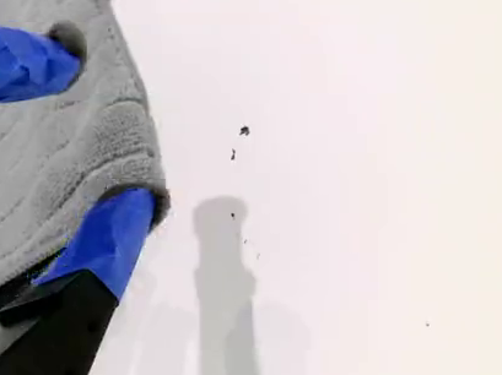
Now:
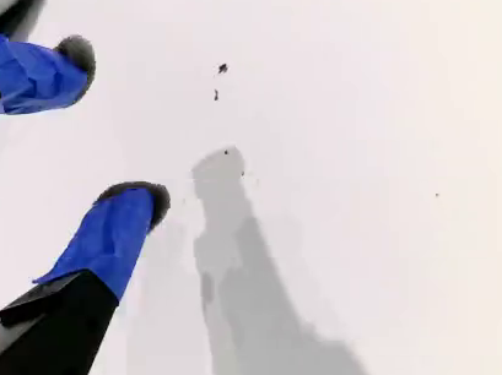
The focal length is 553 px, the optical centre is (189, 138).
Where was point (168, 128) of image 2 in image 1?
[181, 173]
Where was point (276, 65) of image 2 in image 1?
[296, 144]
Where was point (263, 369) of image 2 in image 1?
out of view
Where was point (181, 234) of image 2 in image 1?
[175, 278]
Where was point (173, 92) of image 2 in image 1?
[192, 140]
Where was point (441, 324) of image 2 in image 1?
out of view
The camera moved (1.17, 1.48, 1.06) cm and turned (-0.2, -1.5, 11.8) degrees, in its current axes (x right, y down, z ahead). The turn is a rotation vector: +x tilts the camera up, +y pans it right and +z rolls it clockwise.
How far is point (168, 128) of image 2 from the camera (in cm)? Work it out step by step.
In image 1: (181, 173)
Lens distortion: small
With the camera's turn undone = (181, 173) rotated by (0.2, 1.5, -11.8) degrees = (203, 170)
Parallax in y = 170 - 128 = 42 px
Pixels from centre = 170 - 138 = 32 px
Depth = (focal length * move down - pixels from centre * move ahead) / parallax = (553 * 1.48 - 32 * 1.06) / 42 = (818.44 - 33.92) / 42 = 784.52 / 42 = 18.7 cm
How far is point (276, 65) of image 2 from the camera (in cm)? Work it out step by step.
In image 1: (296, 144)
Lens distortion: small
With the camera's turn undone = (296, 144) rotated by (0.2, 1.5, -11.8) degrees = (310, 118)
Parallax in y = 118 - 65 = 53 px
Pixels from centre = 118 - 138 = -20 px
Depth = (focal length * move down - pixels from centre * move ahead) / parallax = (553 * 1.48 - (-20) * 1.06) / 53 = (818.44 - (-21.2)) / 53 = 839.64 / 53 = 15.8 cm
